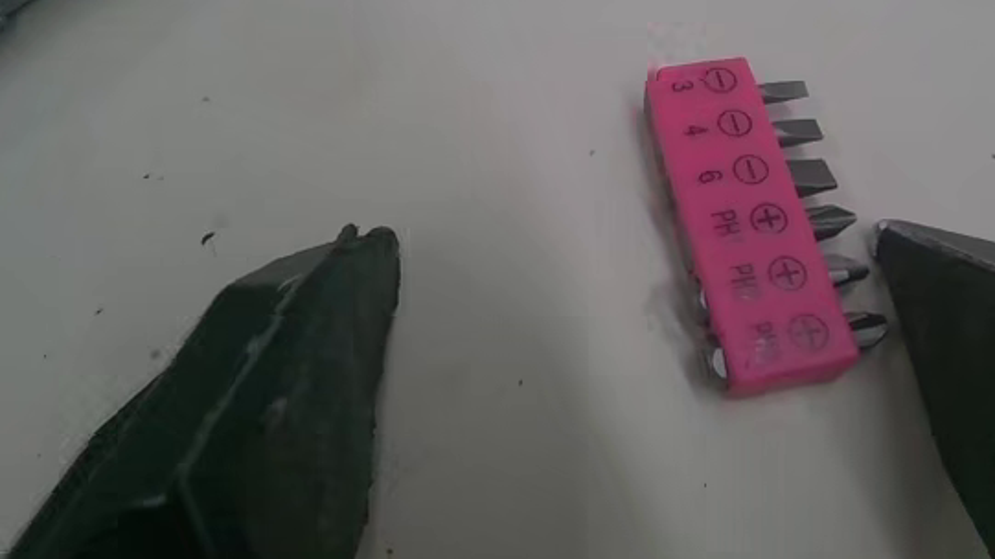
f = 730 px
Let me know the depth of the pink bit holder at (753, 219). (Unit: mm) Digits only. 93
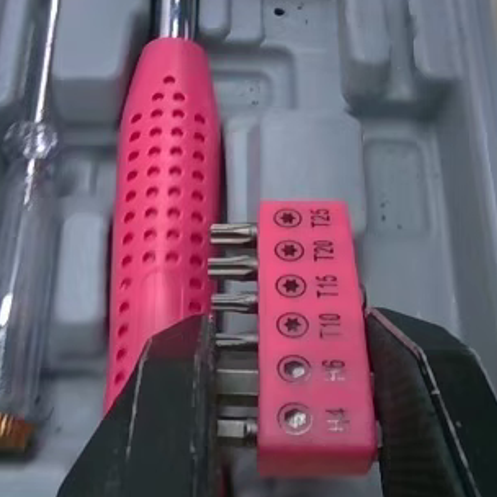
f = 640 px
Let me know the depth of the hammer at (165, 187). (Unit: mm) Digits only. 128
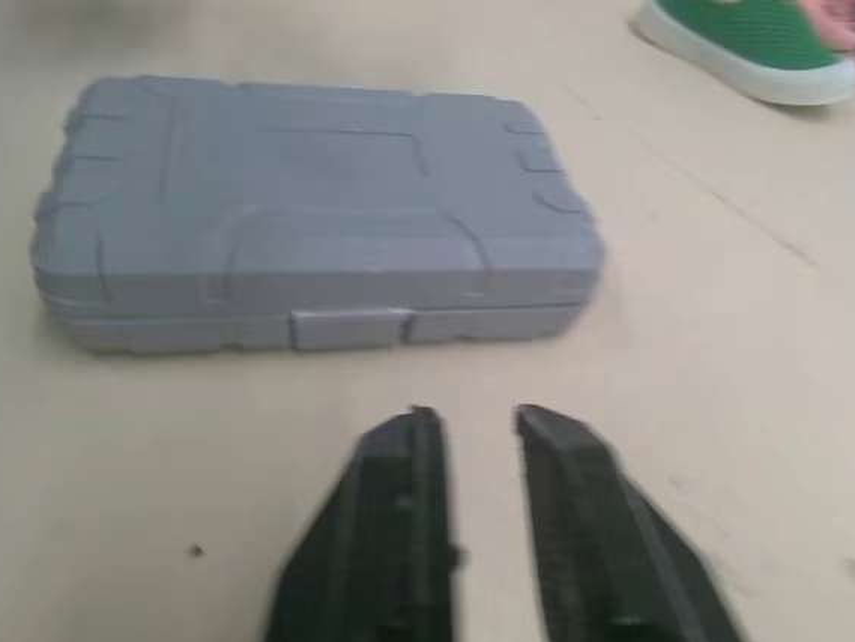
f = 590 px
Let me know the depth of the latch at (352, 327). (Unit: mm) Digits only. 188
